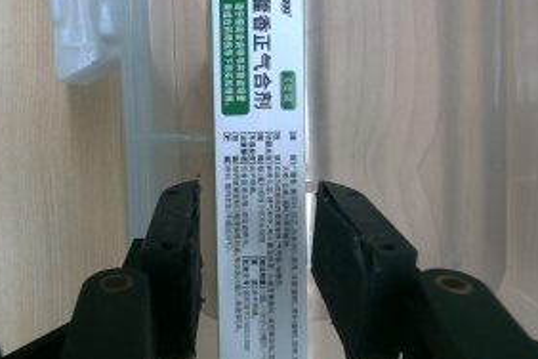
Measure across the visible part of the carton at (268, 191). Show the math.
Real size ≈ 2.7 cm
Opposite edges: (217, 193), (305, 191)
Size in the image = √((305 − 217)² + (193 − 191)²) = 88 px
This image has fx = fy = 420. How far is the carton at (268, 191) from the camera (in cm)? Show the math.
Depth = focal length × real size ÷ size in the image = 420 × 2.7 ÷ 88 = 12.9 cm
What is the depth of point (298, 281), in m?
0.122
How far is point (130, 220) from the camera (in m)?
0.220
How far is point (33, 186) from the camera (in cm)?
21.8
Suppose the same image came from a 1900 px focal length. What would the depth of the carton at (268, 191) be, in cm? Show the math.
Depth = focal length × real size ÷ size in the image = 1900 × 2.7 ÷ 88 = 58.3 cm
